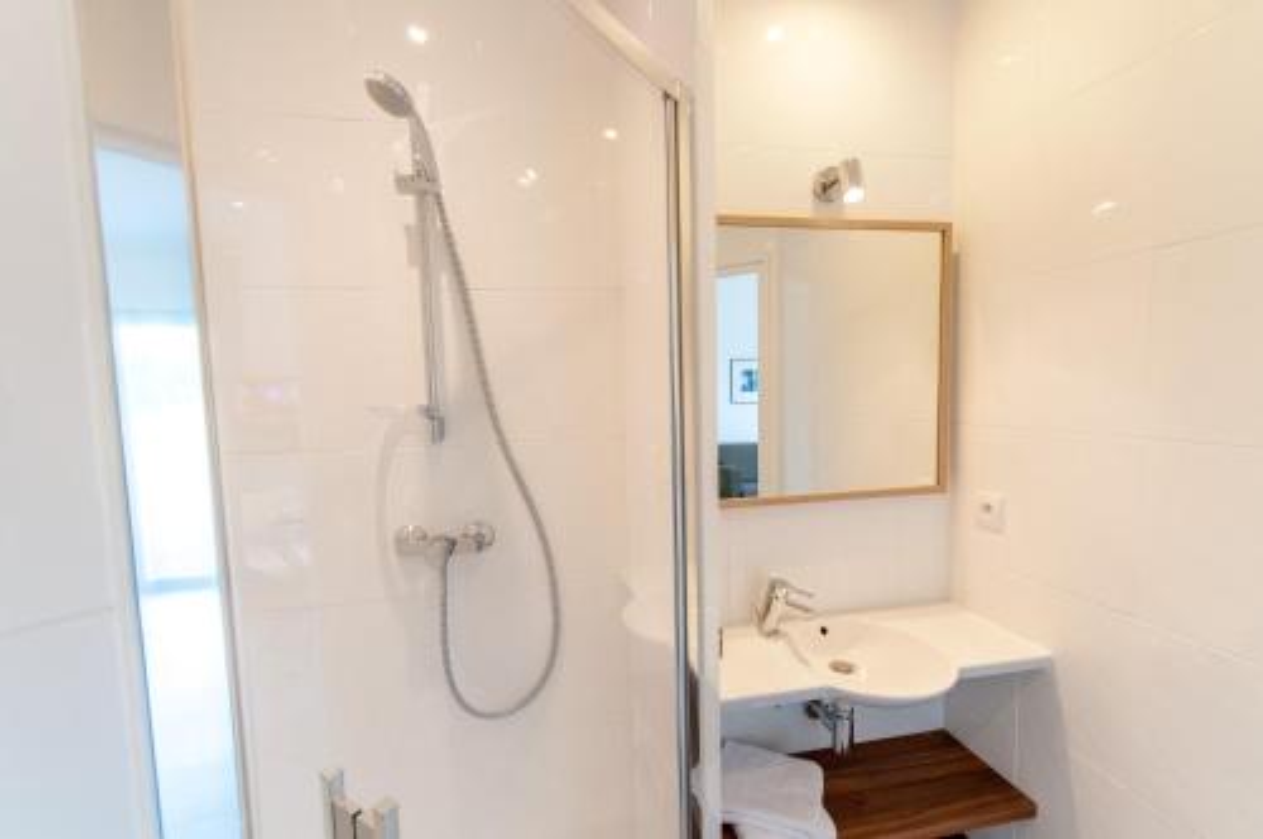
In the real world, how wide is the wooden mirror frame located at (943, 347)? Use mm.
Roughly 646 mm.
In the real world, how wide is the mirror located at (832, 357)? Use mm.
Roughly 559 mm.
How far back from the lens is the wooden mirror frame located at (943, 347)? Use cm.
Roughly 181.4 cm.
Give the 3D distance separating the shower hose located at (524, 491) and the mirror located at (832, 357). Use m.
Roughly 0.809 m.
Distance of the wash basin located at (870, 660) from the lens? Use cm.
Roughly 169.9 cm.
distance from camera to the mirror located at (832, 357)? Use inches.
Roughly 70.7 in.
